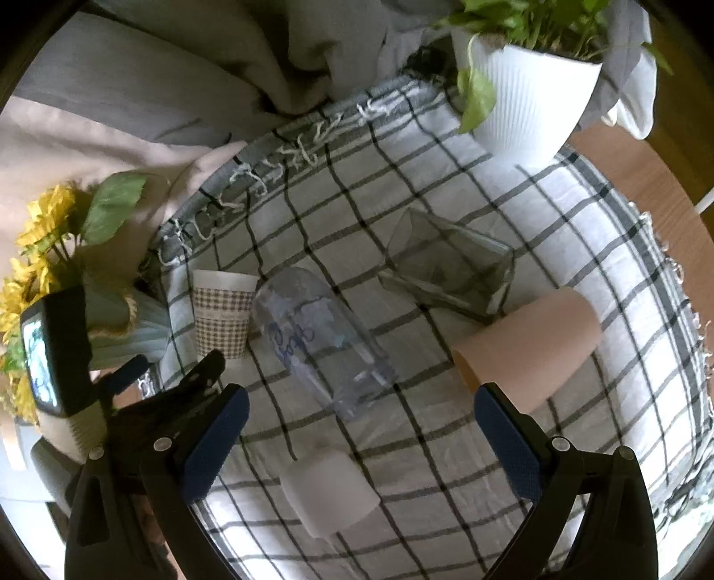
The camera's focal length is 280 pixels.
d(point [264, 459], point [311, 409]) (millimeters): 85
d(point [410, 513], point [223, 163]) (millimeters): 461
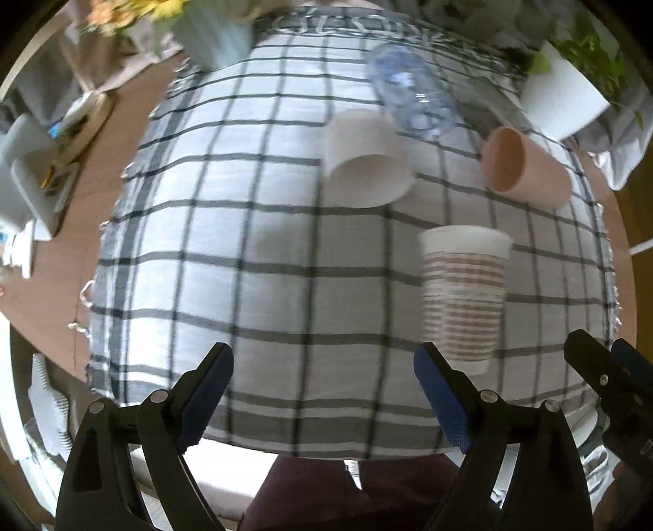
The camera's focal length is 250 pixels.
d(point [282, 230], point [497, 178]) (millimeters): 229
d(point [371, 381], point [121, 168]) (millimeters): 392
